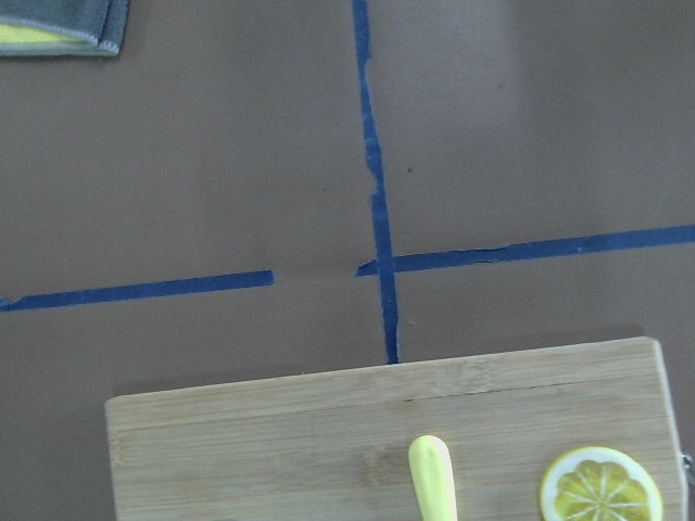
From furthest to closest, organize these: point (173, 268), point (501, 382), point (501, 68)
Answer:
point (173, 268) → point (501, 68) → point (501, 382)

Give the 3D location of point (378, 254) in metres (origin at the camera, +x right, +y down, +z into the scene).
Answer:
(0.019, -0.003, 0.316)

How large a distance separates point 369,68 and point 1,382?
1.106 ft

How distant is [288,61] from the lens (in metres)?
0.332

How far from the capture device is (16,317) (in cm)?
35.6

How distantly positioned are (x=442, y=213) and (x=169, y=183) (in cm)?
18.4

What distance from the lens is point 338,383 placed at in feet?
0.984

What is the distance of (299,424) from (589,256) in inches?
7.87

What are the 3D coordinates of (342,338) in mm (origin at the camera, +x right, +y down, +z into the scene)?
(-3, 50, 317)

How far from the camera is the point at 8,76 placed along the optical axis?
0.367m

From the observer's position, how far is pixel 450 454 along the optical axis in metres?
0.286

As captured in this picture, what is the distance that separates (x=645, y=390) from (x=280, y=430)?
8.20 inches

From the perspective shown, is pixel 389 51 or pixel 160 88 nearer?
pixel 389 51

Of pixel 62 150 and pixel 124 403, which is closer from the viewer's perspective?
pixel 124 403

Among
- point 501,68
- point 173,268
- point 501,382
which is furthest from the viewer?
point 173,268

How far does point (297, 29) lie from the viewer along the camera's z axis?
332mm

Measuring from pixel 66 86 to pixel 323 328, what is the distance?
0.254 meters

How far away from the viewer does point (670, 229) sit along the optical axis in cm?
29.0

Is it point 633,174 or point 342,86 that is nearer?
point 633,174

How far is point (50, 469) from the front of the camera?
13.61 inches

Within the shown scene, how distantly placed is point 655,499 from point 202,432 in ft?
0.846

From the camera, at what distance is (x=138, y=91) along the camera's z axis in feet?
1.144

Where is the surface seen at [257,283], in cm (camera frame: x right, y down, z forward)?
(-5.9, 1.7, 32.8)
